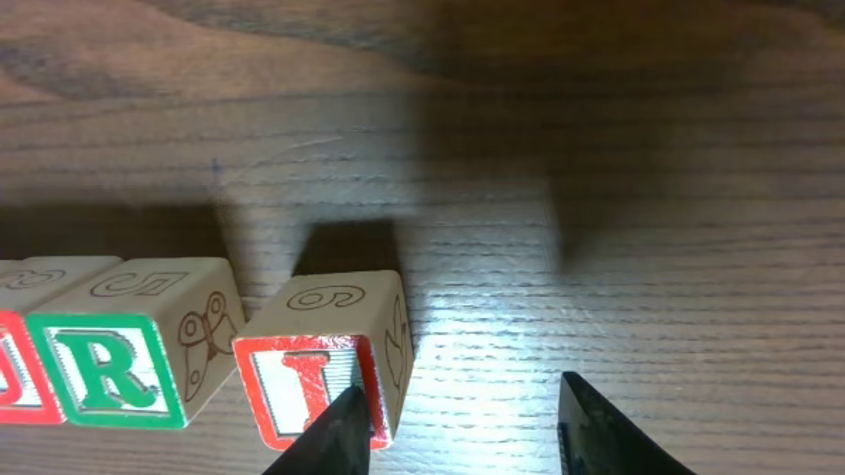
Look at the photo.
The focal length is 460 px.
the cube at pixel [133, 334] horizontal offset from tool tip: Left: 65 mm
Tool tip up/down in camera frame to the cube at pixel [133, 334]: Up
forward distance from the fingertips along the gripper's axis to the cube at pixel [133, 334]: 6 mm
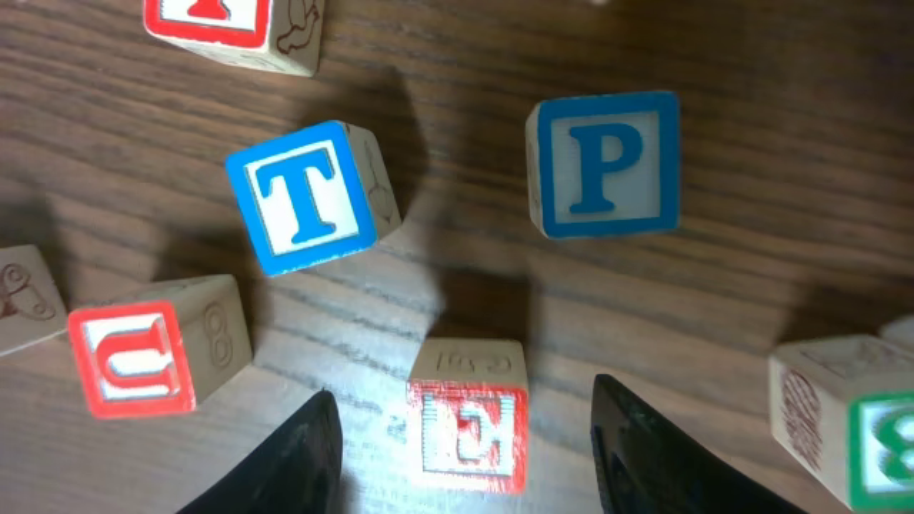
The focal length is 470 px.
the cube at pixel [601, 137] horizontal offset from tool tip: Right: 32 mm
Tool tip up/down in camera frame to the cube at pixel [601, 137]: Up
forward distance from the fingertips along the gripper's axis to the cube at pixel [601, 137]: 29 mm
